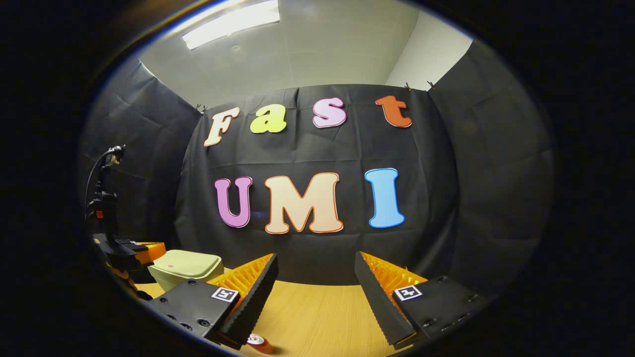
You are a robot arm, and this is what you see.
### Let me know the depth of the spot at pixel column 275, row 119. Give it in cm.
87.8

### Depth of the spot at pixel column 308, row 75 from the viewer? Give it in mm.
1969

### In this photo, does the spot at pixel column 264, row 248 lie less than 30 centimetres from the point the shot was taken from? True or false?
False.

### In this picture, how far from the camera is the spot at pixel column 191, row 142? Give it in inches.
35.6

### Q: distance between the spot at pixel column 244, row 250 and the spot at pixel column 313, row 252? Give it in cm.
37.6

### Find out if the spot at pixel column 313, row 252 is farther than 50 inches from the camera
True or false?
False.

